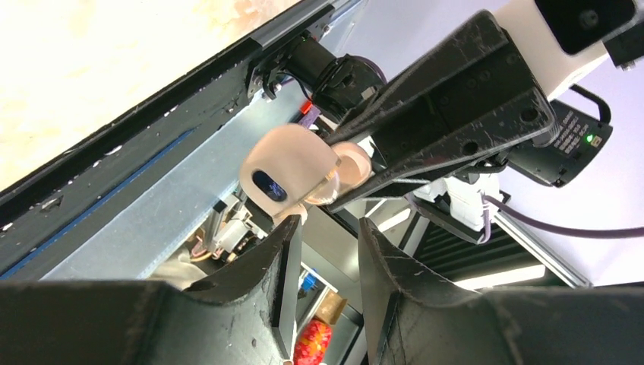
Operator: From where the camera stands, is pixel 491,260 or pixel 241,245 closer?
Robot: Pixel 241,245.
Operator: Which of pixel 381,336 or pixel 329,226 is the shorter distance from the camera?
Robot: Pixel 381,336.
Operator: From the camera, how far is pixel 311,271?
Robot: About 428.7 cm.
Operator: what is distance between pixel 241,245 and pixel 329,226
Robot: About 380.8 cm.
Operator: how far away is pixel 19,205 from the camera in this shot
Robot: About 23.7 cm.
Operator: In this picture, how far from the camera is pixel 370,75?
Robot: About 44.1 cm.
